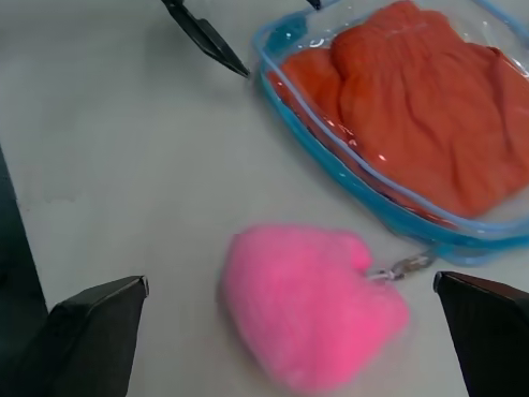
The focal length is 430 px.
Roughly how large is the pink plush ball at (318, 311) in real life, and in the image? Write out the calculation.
Physical size ≈ 9.2 cm
Edge pixels: (259, 226), (358, 370)
Size in pixels = √((358 − 259)² + (370 − 226)²) = 175 px
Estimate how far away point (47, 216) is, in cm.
30.0
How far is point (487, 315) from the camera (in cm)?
8.0
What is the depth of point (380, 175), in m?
0.277
